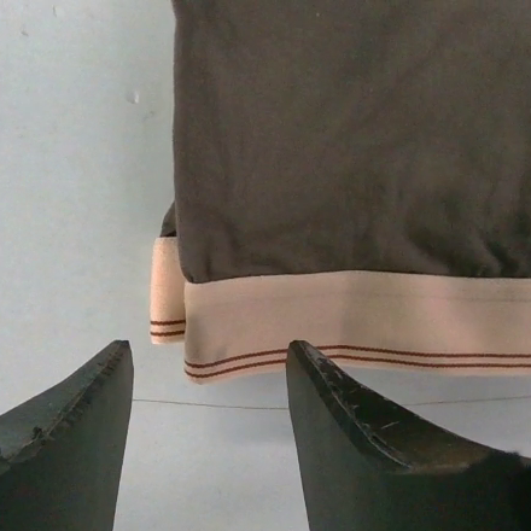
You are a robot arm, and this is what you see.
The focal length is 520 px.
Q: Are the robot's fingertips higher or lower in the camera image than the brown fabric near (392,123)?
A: lower
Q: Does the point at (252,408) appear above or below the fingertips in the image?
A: below
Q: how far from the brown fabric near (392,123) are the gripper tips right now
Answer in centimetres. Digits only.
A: 9.6
